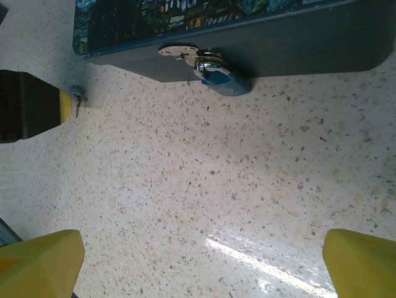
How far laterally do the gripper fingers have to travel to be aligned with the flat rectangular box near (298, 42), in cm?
4.0 centimeters to the right.
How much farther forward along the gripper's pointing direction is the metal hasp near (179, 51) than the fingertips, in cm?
~6.0 centimeters.
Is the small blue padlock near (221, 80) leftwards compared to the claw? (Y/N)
N.
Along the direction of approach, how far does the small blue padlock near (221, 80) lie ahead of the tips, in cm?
~8.3 centimeters.
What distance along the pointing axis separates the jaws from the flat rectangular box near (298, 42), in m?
~0.043 meters.
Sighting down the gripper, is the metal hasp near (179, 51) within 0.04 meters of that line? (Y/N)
N.
